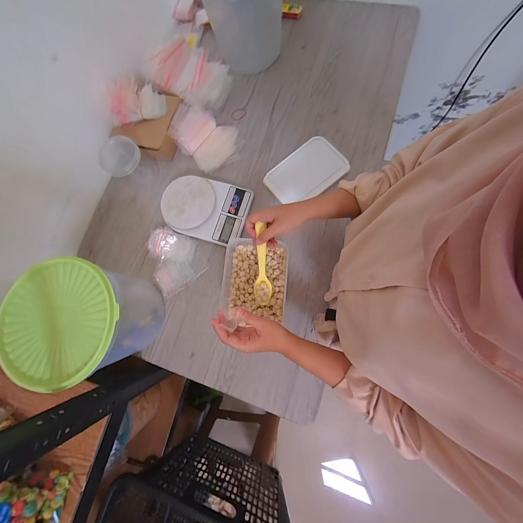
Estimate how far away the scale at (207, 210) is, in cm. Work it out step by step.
Edges: (161, 197), (245, 221)
True size across the view ≈ 21.5 cm
Size in pixels = √((245 - 161)² + (221 - 197)²) = 87 px
Focal length ≈ 220 px
Depth = focal length · true size / size in pixels = 220 · 21.5 / 87 = 54.4 cm
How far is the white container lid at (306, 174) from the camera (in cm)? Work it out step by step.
Edges: (275, 198), (337, 150)
True size across the view ≈ 18.9 cm
Size in pixels = √((337 - 275)² + (198 - 150)²) = 78 px
Depth = focal length · true size / size in pixels = 220 · 18.9 / 78 = 53.3 cm
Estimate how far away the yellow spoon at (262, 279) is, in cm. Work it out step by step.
Edges: (263, 222), (263, 306)
True size across the view ≈ 15.3 cm
Size in pixels = 306 - 222 = 84 px
Depth = focal length · true size / size in pixels = 220 · 15.3 / 84 = 40.1 cm
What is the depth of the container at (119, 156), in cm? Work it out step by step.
Edges: (98, 156), (140, 156)
True size across the view ≈ 10.2 cm
Size in pixels = 140 - 98 = 42 px
Depth = focal length · true size / size in pixels = 220 · 10.2 / 42 = 53.4 cm
